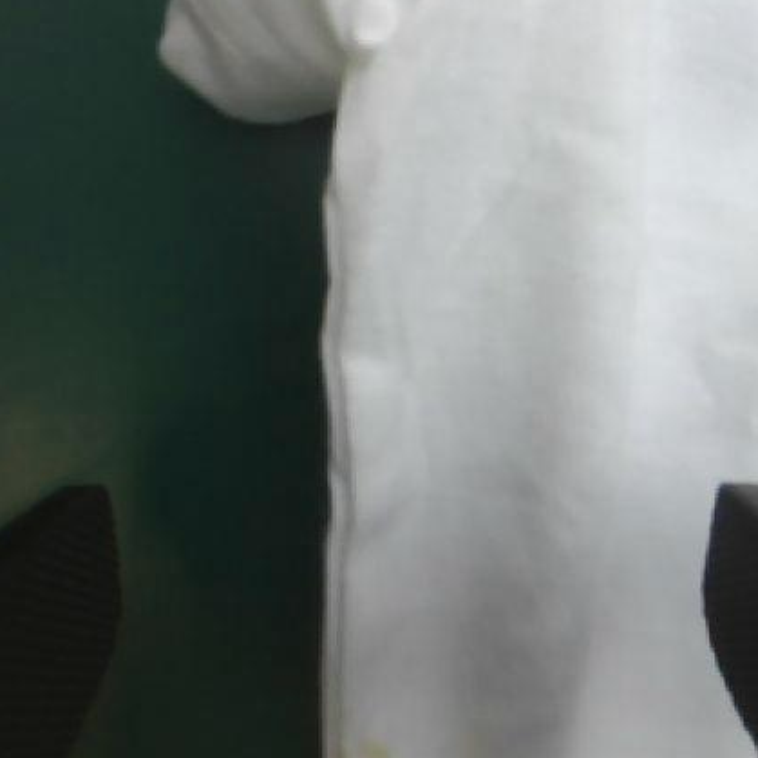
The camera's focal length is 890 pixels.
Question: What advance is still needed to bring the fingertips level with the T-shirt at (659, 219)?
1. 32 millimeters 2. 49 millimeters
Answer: 1

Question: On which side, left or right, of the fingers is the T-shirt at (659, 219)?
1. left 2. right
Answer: 2

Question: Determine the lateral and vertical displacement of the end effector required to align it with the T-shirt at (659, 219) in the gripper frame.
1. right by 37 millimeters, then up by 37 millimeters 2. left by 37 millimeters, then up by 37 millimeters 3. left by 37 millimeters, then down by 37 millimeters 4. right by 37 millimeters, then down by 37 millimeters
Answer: 1

